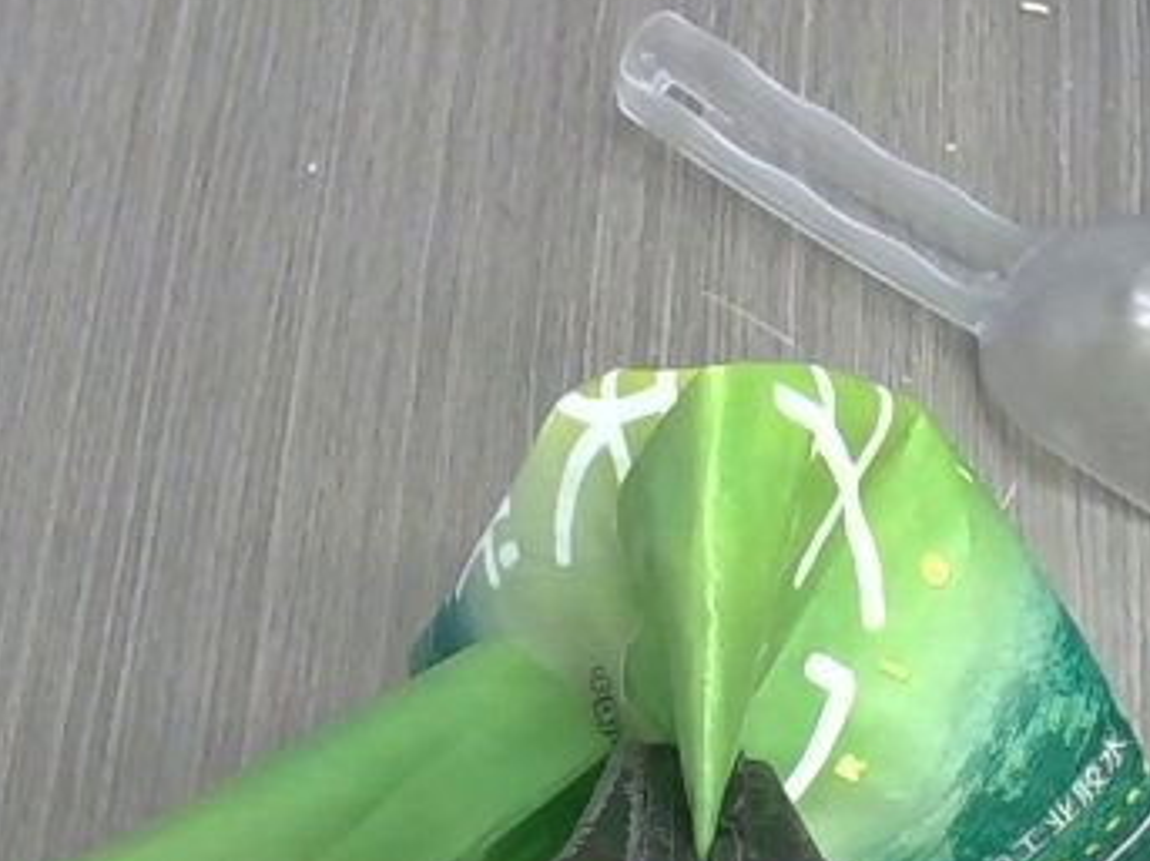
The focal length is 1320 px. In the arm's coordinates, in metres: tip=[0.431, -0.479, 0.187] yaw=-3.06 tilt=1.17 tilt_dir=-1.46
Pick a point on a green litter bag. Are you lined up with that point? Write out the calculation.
Green litter bag: at (735, 564)
Going straight down, the gripper lands at: (697, 784)
Offset right in the image ≈ 0.005 m
Offset up in the image ≈ 0.019 m
Image right, in the arm's axes = (cos(yaw), sin(yaw)) = (cos(-3.06), sin(-3.06)) = (-0.997, -0.082)
Image up, in the arm's axes = (-sin(yaw), cos(yaw)) = (0.082, -0.997)
Move = offset right × image right + offset up × image up = 0.005 × (-0.997, -0.082) + 0.019 × (0.082, -0.997) = (-0.003, -0.019) m
Goal = tip + move = (0.431, -0.479) + (-0.003, -0.019) = (0.428, -0.498) m
Length of the move = √((-0.003)² + (-0.019)²) = 0.019 m
Lined up (within 0.02 m)? 0.019 < 0.02, so yes
